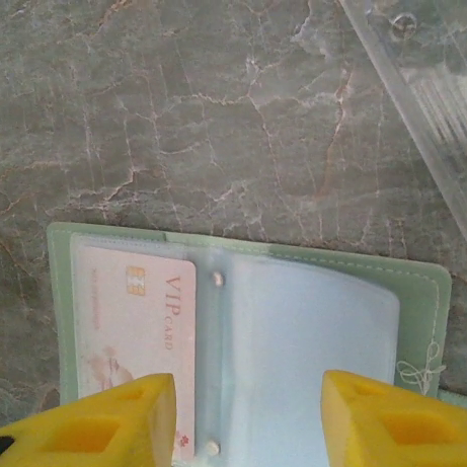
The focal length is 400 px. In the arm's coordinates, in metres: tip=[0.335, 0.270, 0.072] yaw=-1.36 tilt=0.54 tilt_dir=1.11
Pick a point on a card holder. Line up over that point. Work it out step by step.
Card holder: pixel (322, 334)
Going straight down, the gripper lands at: (309, 322)
Offset right in the image: about 0.005 m
Offset up in the image: about -0.004 m
Image right, in the arm's axes = (cos(yaw), sin(yaw)) = (cos(-1.36), sin(-1.36)) = (0.209, -0.978)
Image up, in the arm's axes = (-sin(yaw), cos(yaw)) = (0.978, 0.209)
Move = offset right * image right + offset up * image up = 0.005 * (0.209, -0.978) + (-0.004) * (0.978, 0.209) = (-0.003, -0.006) m
Target = tip + move = (0.335, 0.270) + (-0.003, -0.006) = (0.332, 0.264) m
Distance to move = sqrt((-0.003)^2 + (-0.006)^2) = 0.007 m
Already lined up (within 0.02 m)? 0.007 < 0.02, so yes
